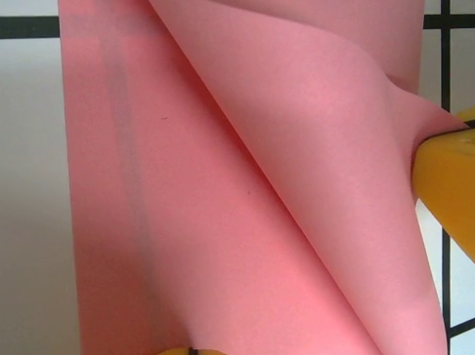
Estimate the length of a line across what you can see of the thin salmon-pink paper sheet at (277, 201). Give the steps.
Physical span ≈ 8.2 cm
Edges: (71, 201), (412, 201)
Span in the image = 412 - 71 = 341 px
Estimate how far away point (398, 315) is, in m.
0.105
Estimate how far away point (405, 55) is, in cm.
10.8
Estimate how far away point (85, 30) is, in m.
0.076
